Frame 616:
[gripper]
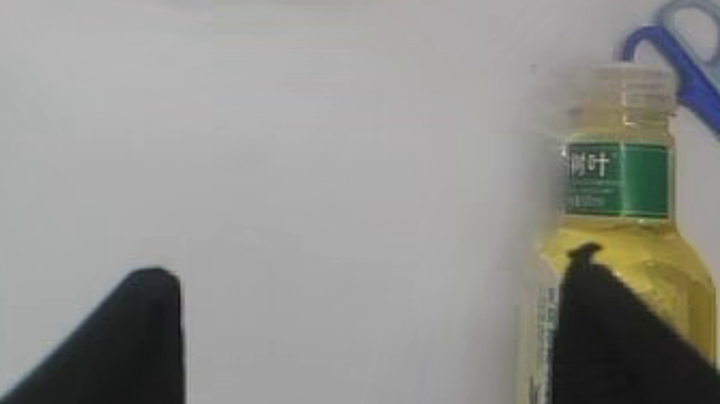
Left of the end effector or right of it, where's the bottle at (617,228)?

right

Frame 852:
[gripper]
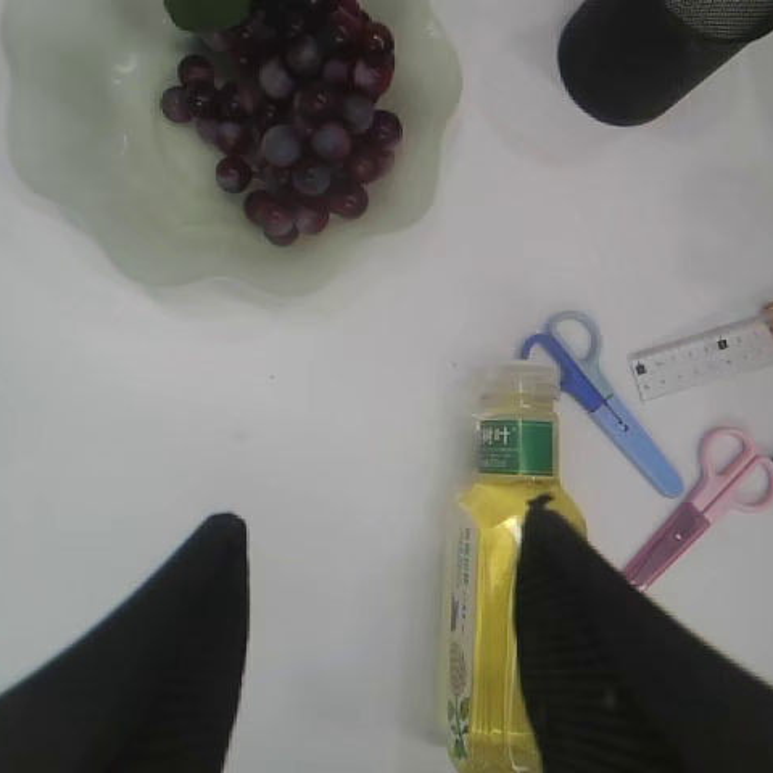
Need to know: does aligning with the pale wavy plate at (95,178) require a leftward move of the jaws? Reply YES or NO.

YES

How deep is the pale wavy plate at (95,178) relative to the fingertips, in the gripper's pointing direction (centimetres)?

30.3

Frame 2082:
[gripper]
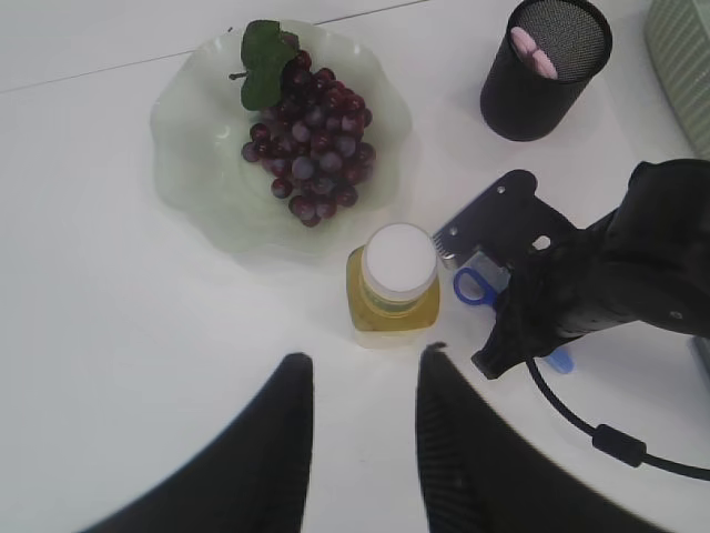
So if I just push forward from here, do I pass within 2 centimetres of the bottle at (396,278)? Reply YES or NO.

NO

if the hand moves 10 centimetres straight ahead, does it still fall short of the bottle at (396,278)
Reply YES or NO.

YES

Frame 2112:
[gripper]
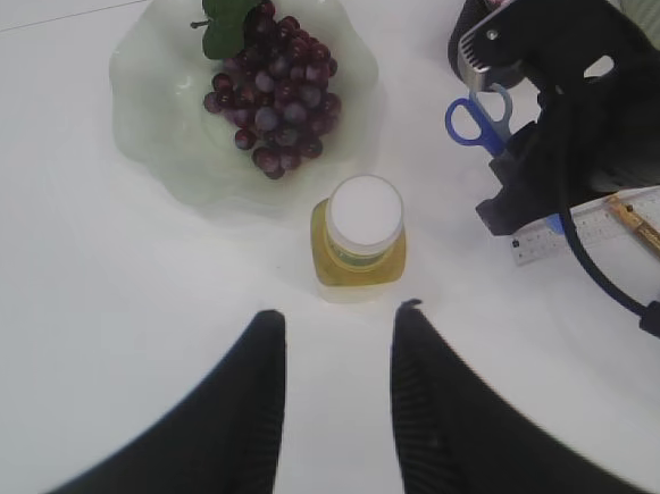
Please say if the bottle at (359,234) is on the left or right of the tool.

right

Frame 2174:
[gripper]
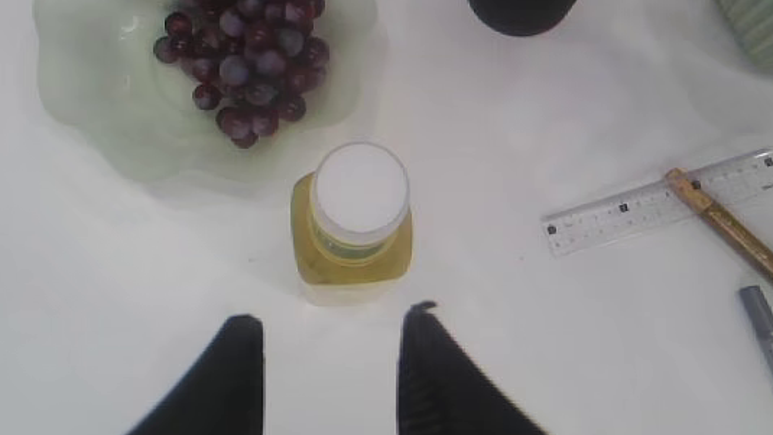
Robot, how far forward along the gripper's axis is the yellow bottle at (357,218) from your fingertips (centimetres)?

15.2

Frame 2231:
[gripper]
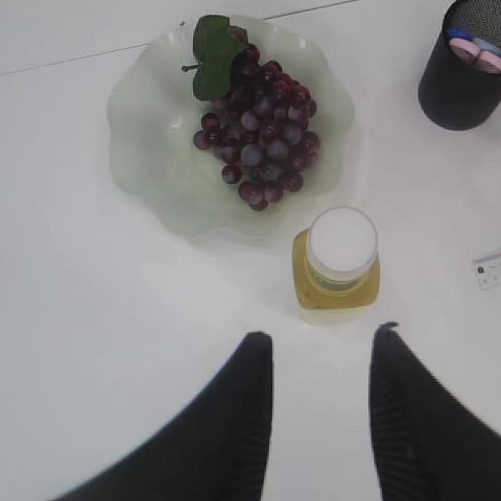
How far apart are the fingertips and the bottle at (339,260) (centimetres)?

15.9

